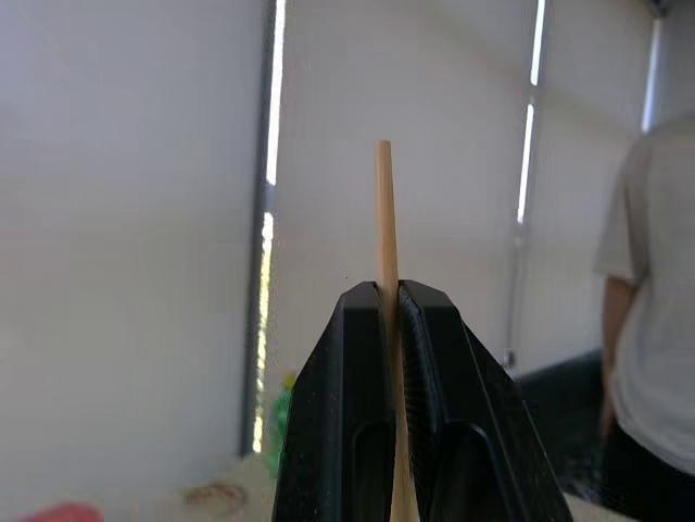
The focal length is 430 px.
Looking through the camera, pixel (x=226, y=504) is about 558 millimeters away.
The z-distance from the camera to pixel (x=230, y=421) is 828 millimeters.
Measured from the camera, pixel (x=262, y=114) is 795 millimeters away.
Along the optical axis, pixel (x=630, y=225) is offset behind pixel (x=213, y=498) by 295 millimeters.
